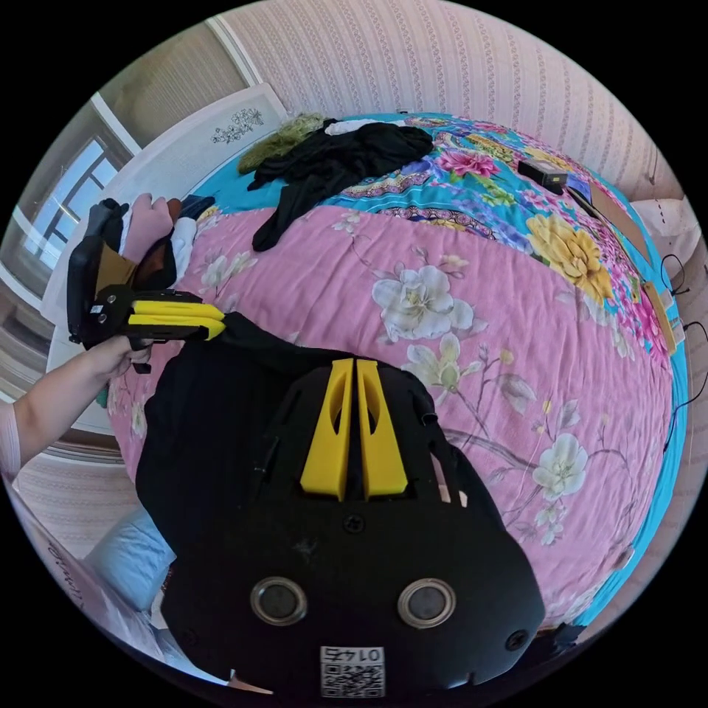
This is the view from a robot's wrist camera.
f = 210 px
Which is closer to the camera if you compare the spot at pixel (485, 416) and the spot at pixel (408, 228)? The spot at pixel (485, 416)
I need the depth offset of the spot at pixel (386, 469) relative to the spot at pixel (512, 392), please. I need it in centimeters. Around -12.9 cm
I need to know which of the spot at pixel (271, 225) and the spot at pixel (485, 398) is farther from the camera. The spot at pixel (271, 225)
